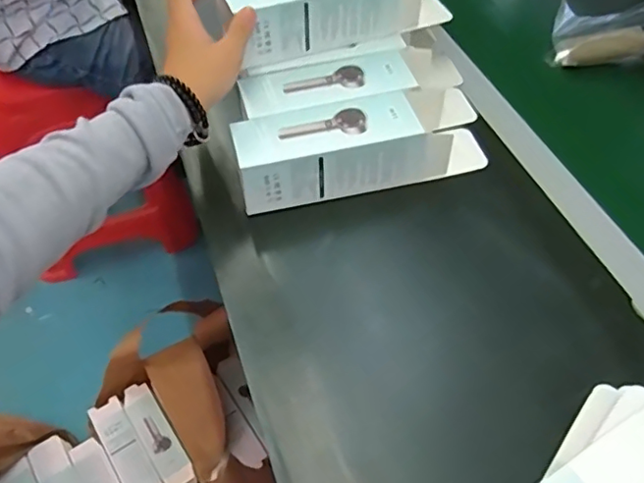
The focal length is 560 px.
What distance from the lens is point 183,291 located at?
4.436 ft

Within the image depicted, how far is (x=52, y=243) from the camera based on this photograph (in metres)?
0.378

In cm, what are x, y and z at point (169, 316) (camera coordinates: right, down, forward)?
(-30.2, 14.9, 111.3)

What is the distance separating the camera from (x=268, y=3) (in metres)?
0.496

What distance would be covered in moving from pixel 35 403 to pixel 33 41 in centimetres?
79.7

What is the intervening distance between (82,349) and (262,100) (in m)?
1.028

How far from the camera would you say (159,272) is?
1345mm

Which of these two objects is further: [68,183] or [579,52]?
[579,52]

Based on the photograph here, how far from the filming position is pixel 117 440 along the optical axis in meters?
1.044

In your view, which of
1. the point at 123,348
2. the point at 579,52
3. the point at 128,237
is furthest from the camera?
the point at 128,237

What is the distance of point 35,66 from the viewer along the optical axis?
98.6cm

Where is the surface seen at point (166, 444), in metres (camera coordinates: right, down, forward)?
(-0.289, 0.376, 1.043)

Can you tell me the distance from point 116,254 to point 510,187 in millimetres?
1042

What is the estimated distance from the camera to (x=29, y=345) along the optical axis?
1.283m

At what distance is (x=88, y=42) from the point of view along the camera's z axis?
0.975 metres

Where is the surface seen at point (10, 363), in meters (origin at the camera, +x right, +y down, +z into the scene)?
(-0.704, 0.276, 1.270)

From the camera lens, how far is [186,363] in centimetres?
109.0

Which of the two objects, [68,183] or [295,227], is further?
[295,227]

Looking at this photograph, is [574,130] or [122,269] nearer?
[574,130]

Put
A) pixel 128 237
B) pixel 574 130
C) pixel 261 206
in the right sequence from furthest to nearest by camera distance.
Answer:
pixel 128 237 > pixel 574 130 > pixel 261 206

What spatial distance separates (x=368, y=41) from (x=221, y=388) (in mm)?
770

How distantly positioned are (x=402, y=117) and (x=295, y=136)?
0.320ft

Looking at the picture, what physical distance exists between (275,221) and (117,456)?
726mm
